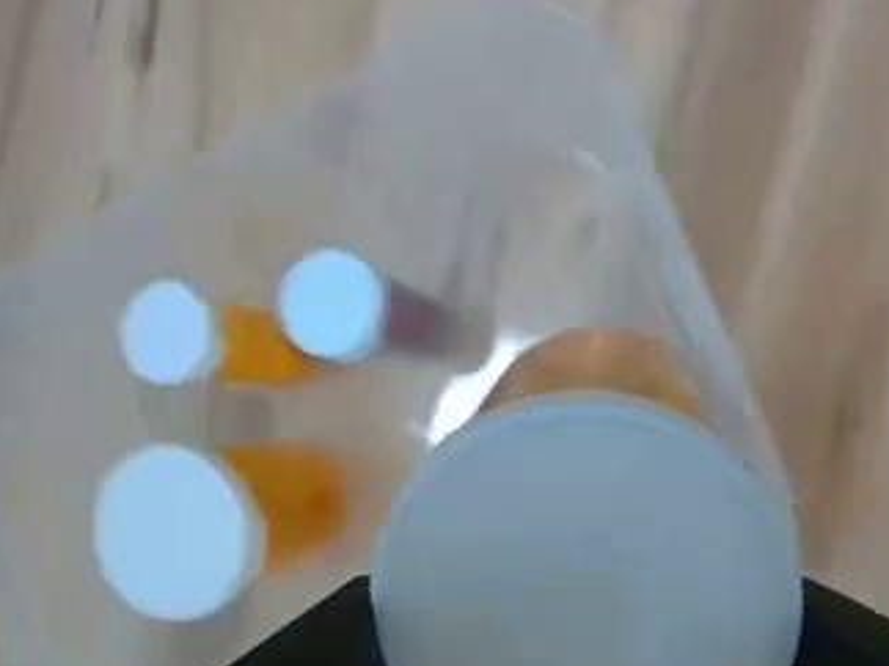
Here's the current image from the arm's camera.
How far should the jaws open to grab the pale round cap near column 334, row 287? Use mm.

26 mm

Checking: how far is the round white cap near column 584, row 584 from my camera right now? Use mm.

It's about 85 mm away.

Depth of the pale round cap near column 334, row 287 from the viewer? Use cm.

I'd estimate 21.1 cm.

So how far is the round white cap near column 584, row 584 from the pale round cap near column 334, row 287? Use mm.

Close to 144 mm.

